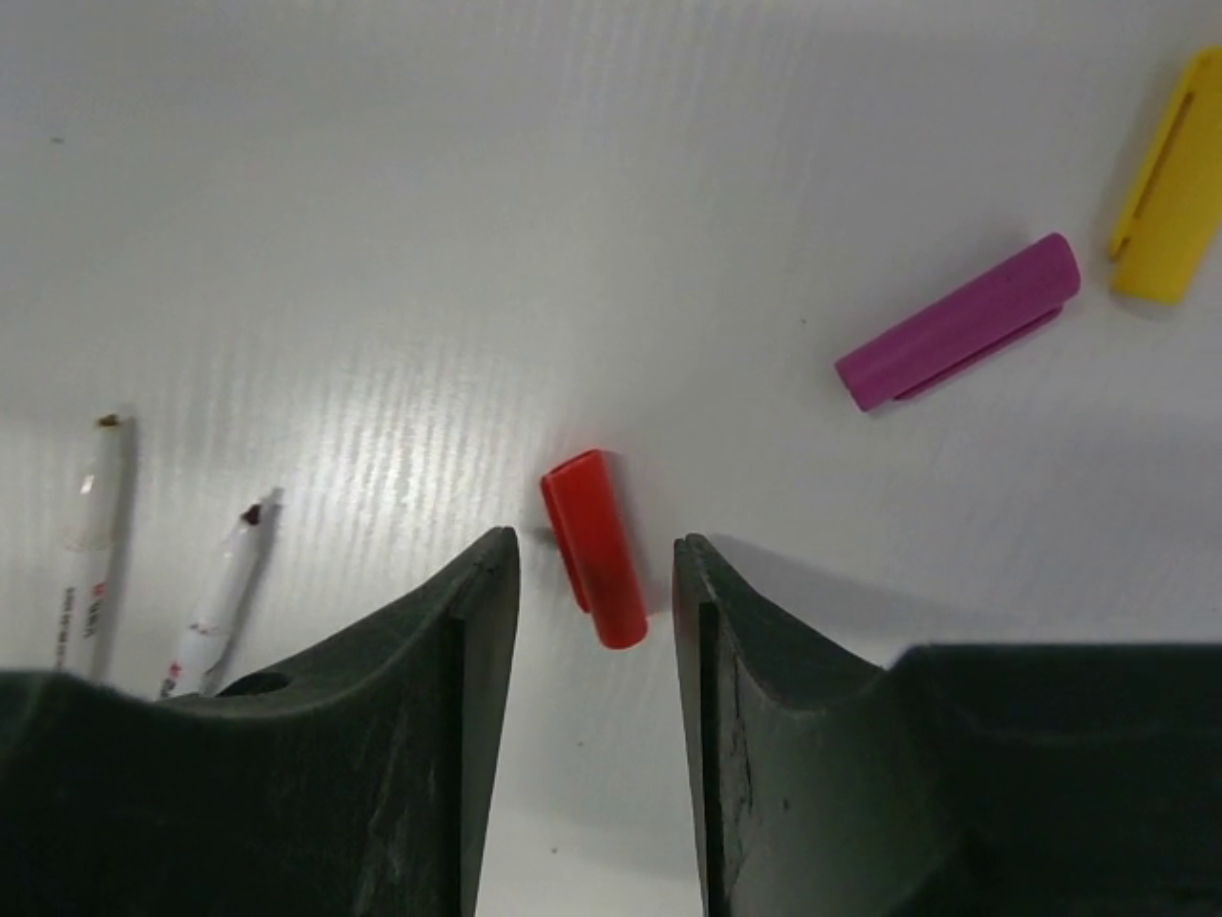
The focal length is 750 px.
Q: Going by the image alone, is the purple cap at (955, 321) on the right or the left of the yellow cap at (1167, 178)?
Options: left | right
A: left
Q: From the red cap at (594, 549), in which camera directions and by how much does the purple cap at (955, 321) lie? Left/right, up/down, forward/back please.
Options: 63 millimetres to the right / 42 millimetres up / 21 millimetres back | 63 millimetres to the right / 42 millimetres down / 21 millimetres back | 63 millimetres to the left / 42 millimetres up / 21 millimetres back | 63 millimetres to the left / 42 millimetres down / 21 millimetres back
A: 63 millimetres to the right / 42 millimetres up / 21 millimetres back
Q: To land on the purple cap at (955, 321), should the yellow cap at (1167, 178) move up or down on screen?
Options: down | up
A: down
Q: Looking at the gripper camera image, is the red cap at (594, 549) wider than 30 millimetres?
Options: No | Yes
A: No
